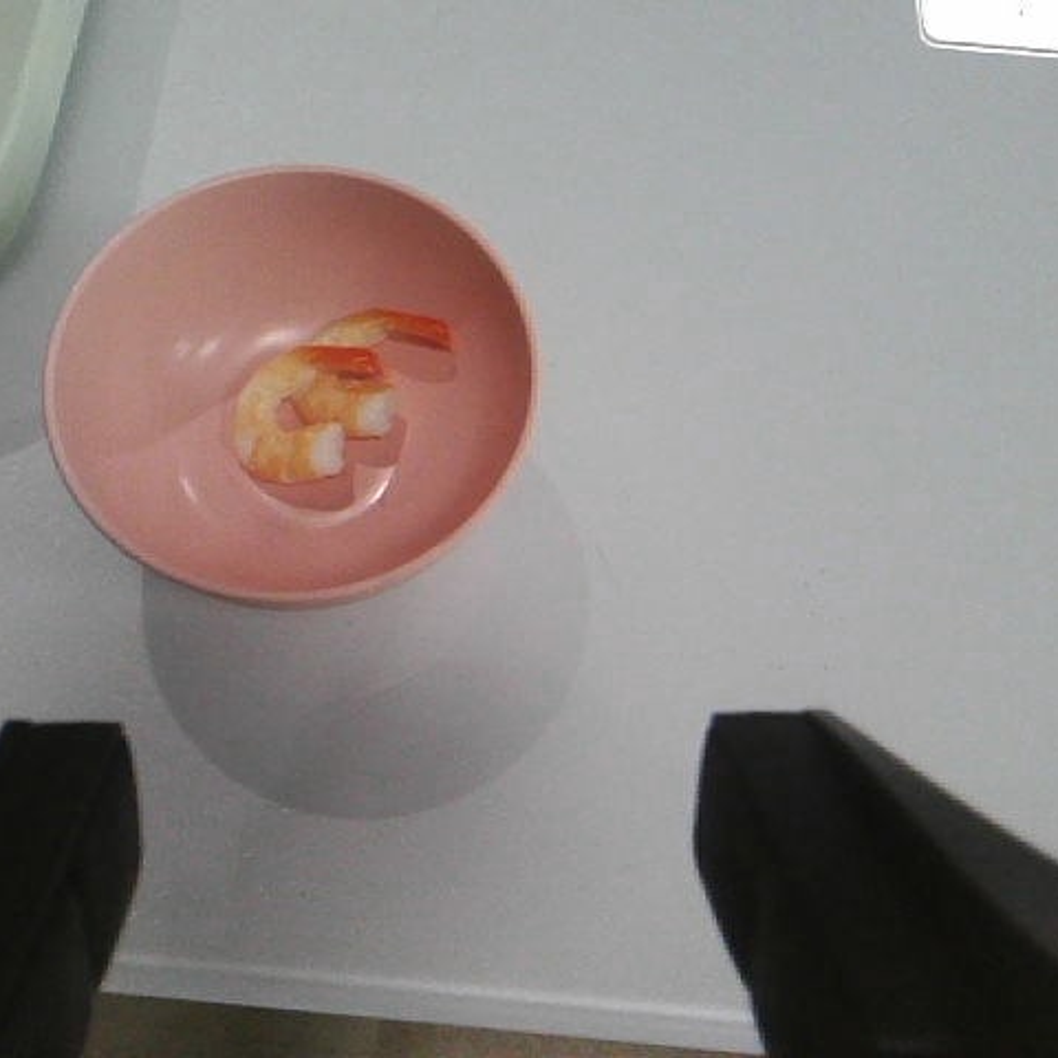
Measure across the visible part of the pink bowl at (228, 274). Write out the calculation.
Real span ≈ 13.2 cm
Edges: (45, 386), (534, 386)
Apparent span = 534 − 45 = 489 px
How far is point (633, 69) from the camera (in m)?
0.408
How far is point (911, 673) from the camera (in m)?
0.320
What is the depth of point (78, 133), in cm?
39.8
